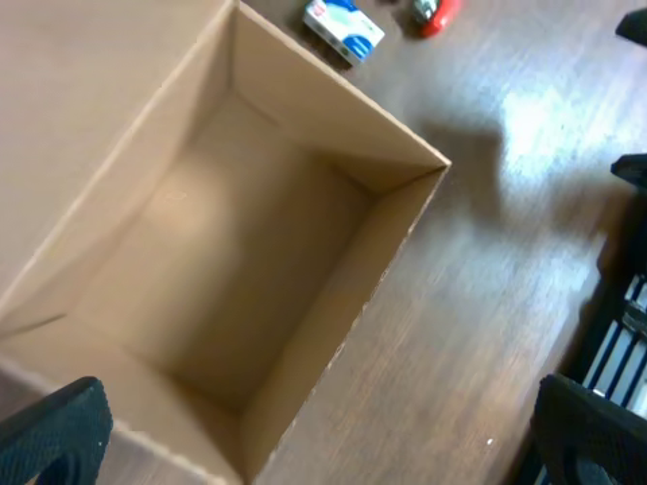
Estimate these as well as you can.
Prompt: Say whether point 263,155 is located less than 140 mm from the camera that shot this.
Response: Nope

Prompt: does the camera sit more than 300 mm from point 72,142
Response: Nope

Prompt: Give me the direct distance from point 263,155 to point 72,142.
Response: That's roughly 139 mm.

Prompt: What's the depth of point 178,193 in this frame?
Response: Maybe 293 mm.

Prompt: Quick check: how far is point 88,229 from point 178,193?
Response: Around 84 mm.

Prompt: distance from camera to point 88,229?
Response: Estimated at 215 mm.

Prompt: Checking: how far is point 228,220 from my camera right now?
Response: It's about 301 mm away.

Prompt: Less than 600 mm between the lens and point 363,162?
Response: Yep

